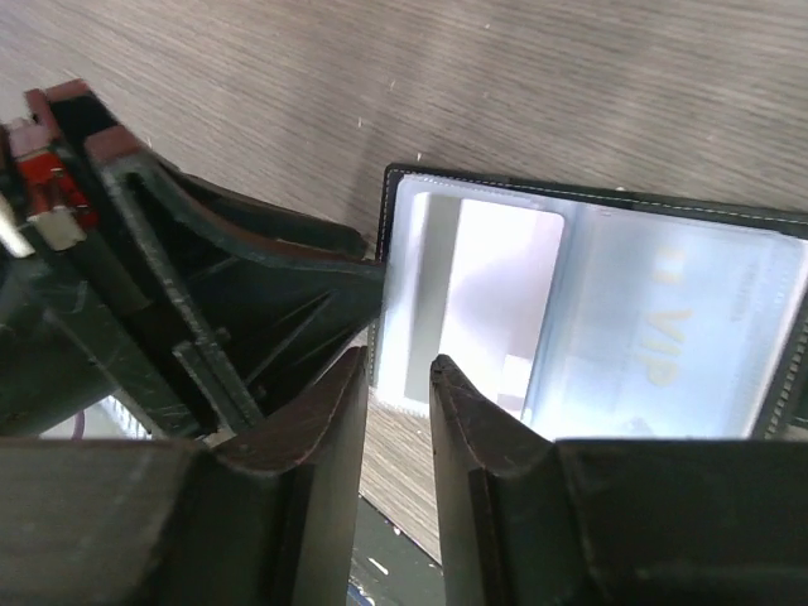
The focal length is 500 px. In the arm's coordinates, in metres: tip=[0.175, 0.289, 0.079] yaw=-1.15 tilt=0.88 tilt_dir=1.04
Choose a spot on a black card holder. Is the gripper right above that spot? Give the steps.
Black card holder: at (784, 409)
Going straight down, the gripper lands at: (482, 326)
Gap right in the picture ≈ 0.098 m
Gap up in the picture ≈ -0.013 m
Picture right, in the arm's axes = (cos(yaw), sin(yaw)) = (cos(-1.15), sin(-1.15)) = (0.408, -0.913)
Picture up, in the arm's axes = (-sin(yaw), cos(yaw)) = (0.913, 0.408)
Move = gap right · picture right + gap up · picture up = 0.098 · (0.408, -0.913) + (-0.013) · (0.913, 0.408) = (0.028, -0.095) m
Target = tip + move = (0.175, 0.289) + (0.028, -0.095) = (0.203, 0.194) m
Distance to move = √(0.028² + (-0.095)²) = 0.099 m
Lined up (within 0.02 m)? 0.099 ≥ 0.02, so no
